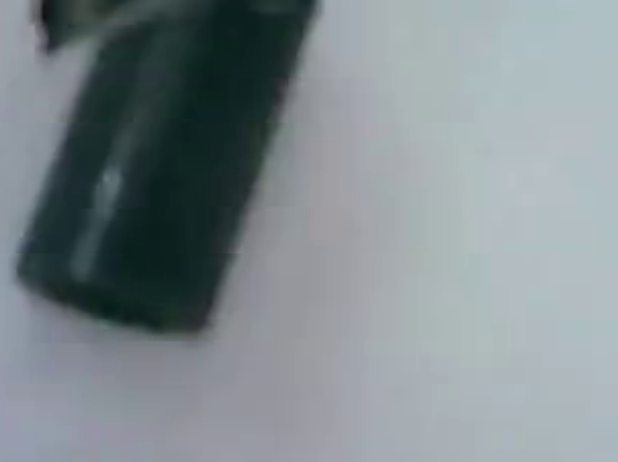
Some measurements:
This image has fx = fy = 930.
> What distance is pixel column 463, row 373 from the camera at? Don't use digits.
Twenty centimetres.
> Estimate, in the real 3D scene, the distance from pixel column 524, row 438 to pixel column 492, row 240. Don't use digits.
Four centimetres.
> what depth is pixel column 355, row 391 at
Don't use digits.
Twenty-one centimetres.
